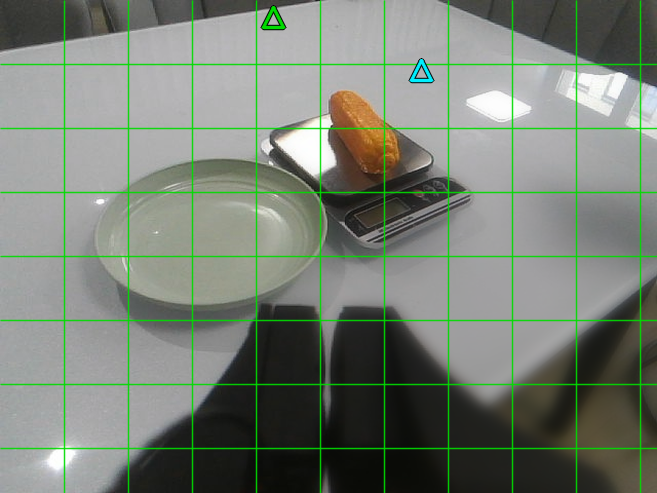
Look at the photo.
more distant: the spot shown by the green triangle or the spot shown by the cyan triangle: spot shown by the green triangle
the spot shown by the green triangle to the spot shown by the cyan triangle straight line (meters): 0.327
